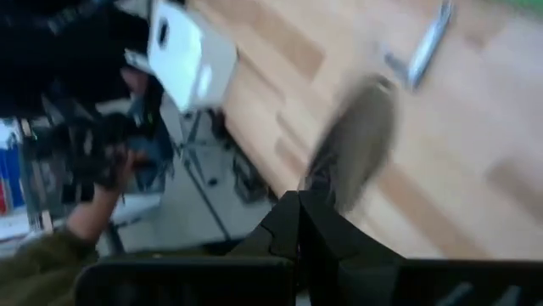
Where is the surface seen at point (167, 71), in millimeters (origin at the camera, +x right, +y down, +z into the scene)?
(-215, -170, 564)

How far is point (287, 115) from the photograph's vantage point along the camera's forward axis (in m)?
0.44

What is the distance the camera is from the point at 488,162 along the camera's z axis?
0.850 ft

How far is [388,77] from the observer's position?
0.32m

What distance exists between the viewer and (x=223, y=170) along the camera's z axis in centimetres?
206.4

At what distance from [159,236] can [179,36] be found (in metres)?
3.13

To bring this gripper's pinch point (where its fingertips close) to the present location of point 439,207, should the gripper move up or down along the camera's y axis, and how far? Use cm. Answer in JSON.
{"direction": "down", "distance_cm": 3.8}

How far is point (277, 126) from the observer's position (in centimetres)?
45.5

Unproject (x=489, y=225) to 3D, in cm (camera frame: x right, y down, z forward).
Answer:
(21.1, 6.9, 26.5)

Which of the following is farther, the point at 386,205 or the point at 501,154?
the point at 386,205

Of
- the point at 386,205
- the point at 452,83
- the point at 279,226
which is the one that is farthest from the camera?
the point at 386,205

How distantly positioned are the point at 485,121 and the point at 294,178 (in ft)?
0.85

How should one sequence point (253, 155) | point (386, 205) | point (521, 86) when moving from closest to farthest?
point (521, 86)
point (386, 205)
point (253, 155)

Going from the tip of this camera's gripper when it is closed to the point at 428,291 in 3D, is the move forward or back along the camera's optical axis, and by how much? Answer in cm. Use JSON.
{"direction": "back", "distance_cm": 7.4}

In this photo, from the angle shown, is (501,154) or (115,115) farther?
(115,115)

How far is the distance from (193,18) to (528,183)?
0.54 m

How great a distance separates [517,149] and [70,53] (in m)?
0.73

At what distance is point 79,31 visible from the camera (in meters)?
0.54

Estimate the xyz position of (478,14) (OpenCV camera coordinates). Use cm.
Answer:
(18.9, -12.9, 25.0)

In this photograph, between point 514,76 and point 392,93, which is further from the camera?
point 392,93

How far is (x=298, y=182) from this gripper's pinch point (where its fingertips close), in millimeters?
332

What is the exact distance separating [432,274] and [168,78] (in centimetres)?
59.5

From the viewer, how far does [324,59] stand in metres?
0.37

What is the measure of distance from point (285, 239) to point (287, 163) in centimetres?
38.4

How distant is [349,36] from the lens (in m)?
0.34

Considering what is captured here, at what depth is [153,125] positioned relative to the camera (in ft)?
2.65

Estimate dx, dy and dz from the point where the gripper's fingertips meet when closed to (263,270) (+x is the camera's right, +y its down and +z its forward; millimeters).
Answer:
(-12, -4, -74)
